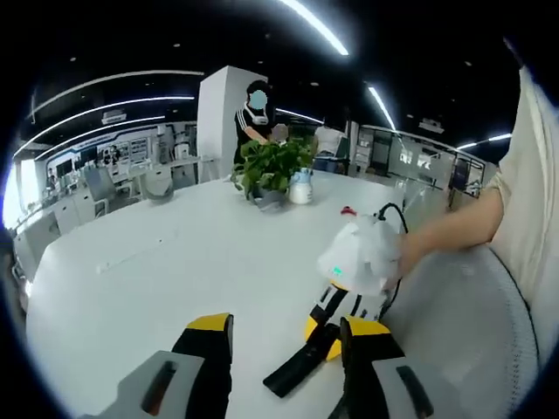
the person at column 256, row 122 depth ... 1.38 metres
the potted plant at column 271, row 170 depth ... 0.73 metres
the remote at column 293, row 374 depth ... 0.18 metres
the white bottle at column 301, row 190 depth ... 0.77 metres
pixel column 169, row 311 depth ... 0.26 metres
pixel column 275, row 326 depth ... 0.27 metres
